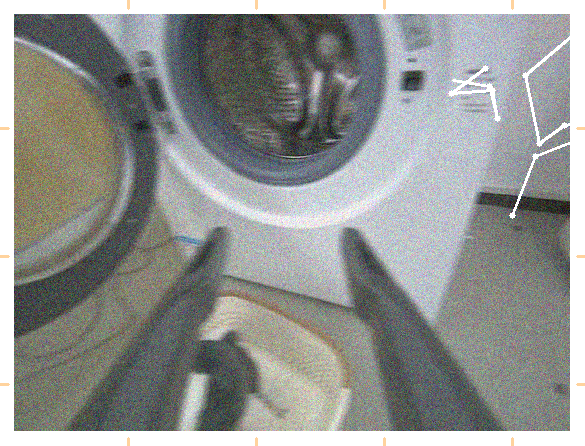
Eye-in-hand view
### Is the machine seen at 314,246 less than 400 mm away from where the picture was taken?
No.

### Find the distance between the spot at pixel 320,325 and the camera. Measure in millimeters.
That's 629 mm.

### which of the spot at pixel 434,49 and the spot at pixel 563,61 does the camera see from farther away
The spot at pixel 563,61 is the farther one.

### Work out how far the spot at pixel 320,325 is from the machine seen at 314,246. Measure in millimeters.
My estimate is 199 mm.

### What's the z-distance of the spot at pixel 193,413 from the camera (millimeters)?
Close to 361 mm.

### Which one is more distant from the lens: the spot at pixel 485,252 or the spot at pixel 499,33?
The spot at pixel 485,252 is deeper.

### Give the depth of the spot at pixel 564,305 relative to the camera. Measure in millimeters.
I'd say 606 mm.

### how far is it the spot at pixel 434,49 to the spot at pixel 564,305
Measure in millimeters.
Best guess: 636 mm.

